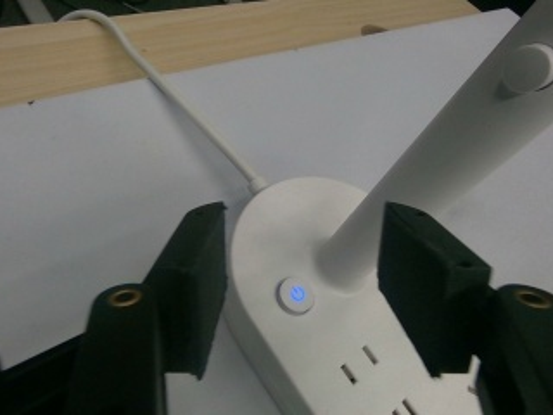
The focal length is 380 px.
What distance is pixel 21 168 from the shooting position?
0.592 feet

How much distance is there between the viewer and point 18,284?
0.15 metres

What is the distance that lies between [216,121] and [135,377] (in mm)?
204

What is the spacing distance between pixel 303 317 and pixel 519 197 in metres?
0.23

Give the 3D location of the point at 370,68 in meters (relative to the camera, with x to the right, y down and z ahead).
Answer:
(0.082, -0.122, 0.328)

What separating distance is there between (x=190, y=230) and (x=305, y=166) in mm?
161

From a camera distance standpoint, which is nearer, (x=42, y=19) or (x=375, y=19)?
(x=375, y=19)

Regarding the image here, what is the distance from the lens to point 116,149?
0.20m

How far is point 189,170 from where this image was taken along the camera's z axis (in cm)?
21.0

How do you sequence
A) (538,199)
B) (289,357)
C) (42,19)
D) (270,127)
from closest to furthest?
(289,357), (270,127), (538,199), (42,19)

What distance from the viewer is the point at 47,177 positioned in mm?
182

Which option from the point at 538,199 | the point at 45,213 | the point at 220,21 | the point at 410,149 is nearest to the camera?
the point at 410,149

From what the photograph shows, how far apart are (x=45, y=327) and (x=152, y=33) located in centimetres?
24.3

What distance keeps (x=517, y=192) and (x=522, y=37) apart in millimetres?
256

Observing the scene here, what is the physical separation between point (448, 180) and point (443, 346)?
0.05 m

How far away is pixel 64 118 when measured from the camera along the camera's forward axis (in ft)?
0.67

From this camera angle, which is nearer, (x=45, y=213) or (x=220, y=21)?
(x=45, y=213)

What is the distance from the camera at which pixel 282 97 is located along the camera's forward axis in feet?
0.89

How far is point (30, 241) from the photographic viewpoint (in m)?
0.16

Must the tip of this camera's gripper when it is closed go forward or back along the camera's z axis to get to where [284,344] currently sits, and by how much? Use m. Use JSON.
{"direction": "forward", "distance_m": 0.031}

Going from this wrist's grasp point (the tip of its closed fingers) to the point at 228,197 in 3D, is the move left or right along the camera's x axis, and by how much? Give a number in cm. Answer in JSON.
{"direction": "left", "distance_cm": 3.5}

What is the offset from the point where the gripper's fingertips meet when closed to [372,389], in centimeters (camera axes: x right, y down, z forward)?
(2.9, 6.4, 3.1)

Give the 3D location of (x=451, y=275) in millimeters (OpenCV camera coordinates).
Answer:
(32, 13, 70)

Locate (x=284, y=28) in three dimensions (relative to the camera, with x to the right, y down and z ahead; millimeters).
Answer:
(7, -173, 361)

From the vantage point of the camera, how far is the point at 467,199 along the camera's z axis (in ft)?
0.89

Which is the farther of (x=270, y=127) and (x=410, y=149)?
(x=270, y=127)

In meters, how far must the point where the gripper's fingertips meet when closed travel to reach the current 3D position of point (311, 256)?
0.06
